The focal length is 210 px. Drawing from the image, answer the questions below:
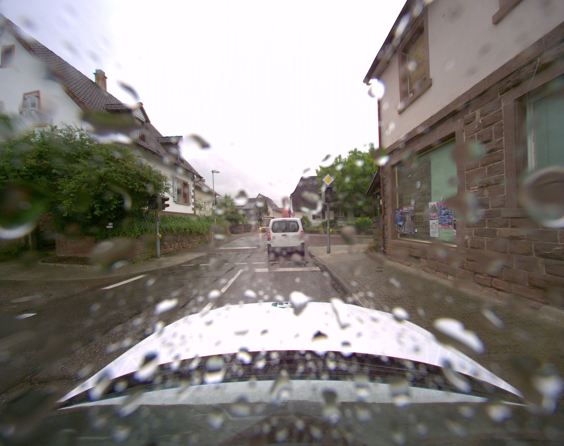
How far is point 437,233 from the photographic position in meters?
5.24

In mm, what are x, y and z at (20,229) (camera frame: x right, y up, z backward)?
(-10937, -317, -8708)

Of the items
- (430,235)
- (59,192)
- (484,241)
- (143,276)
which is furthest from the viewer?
(143,276)

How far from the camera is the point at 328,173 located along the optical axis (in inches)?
407

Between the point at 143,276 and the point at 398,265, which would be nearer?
the point at 398,265

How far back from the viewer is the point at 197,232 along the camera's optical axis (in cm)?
1569

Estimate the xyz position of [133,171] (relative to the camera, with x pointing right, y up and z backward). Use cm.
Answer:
(-577, 186, -799)

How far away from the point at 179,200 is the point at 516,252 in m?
19.3

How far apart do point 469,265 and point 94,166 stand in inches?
452

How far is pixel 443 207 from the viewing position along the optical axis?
4.98 meters

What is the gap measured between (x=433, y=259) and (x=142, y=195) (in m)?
10.8

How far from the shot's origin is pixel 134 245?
9.11m

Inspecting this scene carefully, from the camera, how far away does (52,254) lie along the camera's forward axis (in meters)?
8.82

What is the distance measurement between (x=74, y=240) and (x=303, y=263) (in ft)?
31.6

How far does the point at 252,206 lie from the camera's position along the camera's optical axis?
5192cm

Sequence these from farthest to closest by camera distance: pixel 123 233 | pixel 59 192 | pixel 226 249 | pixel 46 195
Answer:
pixel 226 249, pixel 123 233, pixel 46 195, pixel 59 192

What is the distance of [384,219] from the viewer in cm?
739

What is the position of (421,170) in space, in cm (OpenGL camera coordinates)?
(368, 136, -572)

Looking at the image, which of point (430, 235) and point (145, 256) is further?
point (145, 256)

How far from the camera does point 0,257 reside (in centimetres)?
803

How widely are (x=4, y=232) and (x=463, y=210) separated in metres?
15.9

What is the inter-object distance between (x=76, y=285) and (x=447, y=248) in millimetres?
12867
